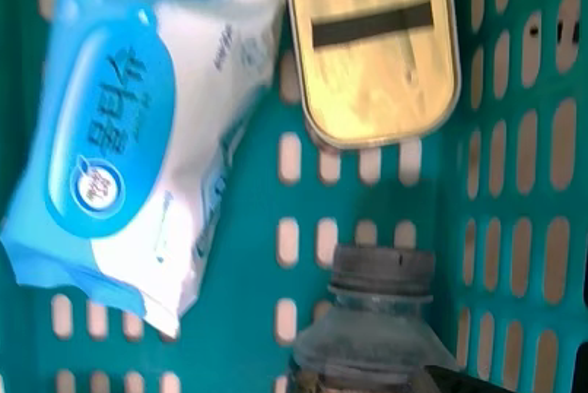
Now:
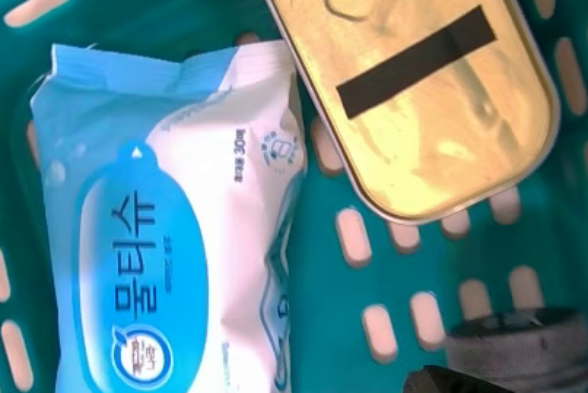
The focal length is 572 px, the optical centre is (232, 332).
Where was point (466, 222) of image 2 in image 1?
[377, 174]
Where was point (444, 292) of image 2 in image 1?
[345, 223]
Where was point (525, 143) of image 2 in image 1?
[431, 111]
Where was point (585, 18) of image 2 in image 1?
[496, 35]
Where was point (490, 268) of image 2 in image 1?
[385, 216]
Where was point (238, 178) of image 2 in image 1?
[217, 65]
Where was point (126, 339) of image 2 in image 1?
[88, 168]
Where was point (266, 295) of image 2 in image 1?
[210, 170]
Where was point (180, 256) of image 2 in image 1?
[153, 113]
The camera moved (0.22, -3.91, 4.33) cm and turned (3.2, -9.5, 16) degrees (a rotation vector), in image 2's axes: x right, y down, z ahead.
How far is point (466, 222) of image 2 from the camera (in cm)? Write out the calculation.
Same point in image 1: (377, 174)
Lens distortion: small
Corrected for the turn = (377, 174) rotated by (-3.2, 9.5, -16) degrees = (431, 152)
Parallax in y = 152 - 222 = -70 px
Pixels from centre = 152 - 332 = -180 px
Depth = (focal length × move down - pixels from centre × move ahead) / parallax = (572 × (-3.91) - (-180) × 4.33) / (-70) = (-2236.52 - (-779.4)) / (-70) = -1457.12 / (-70) = 20.8 cm
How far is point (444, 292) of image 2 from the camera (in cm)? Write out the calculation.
Same point in image 1: (345, 223)
Lens distortion: small
Corrected for the turn = (345, 223) rotated by (-3.2, 9.5, -16) degrees = (413, 210)
Parallax in y = 210 - 292 = -82 px
Pixels from centre = 210 - 332 = -122 px
Depth = (focal length × move down - pixels from centre × move ahead) / parallax = (572 × (-3.91) - (-122) × 4.33) / (-82) = (-2236.52 - (-528.26)) / (-82) = -1708.26 / (-82) = 20.8 cm
